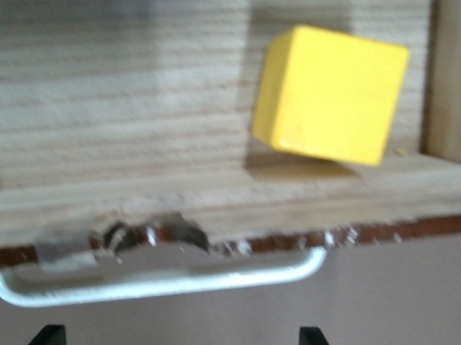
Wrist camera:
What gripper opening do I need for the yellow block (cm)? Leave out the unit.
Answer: 6.2
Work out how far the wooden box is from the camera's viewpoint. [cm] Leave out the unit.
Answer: 19.8
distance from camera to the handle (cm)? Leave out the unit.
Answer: 20.1
